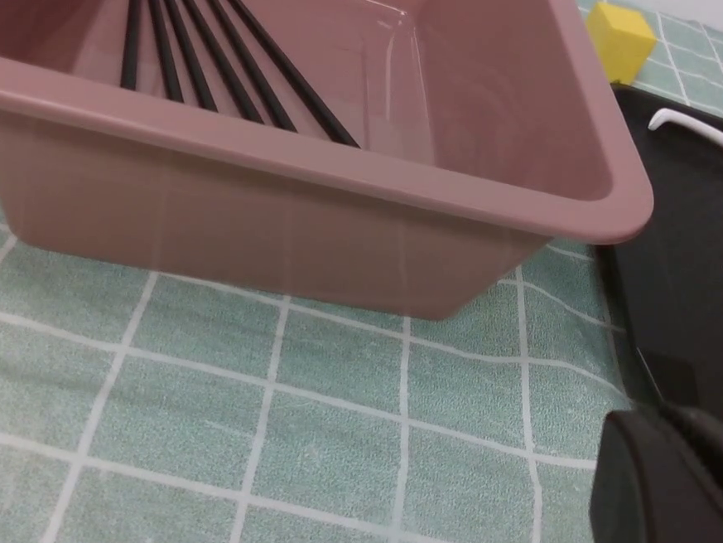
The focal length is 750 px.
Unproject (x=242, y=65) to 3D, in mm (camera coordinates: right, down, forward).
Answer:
(-58, -101, 368)

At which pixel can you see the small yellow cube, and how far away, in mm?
[620,39], 468 mm

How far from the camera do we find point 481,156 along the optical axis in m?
0.326

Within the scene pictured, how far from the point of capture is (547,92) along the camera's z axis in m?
0.291

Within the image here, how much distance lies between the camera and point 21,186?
0.729 feet

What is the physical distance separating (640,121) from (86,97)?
0.369 m

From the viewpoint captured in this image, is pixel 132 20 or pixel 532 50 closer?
pixel 532 50

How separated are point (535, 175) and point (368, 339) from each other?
0.288ft

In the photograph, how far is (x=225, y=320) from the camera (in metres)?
0.260

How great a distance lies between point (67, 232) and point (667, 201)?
0.310 metres

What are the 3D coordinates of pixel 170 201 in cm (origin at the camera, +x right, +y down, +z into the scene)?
(-5.7, -2.1, 22.4)

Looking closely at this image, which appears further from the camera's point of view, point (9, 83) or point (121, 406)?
point (121, 406)

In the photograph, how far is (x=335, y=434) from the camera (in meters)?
0.244

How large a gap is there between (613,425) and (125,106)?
0.135 meters

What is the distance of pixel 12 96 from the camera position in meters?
0.174

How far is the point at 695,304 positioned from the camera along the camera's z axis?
352mm

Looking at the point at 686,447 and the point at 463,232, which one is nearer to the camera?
the point at 686,447

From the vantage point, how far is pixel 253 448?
0.756ft
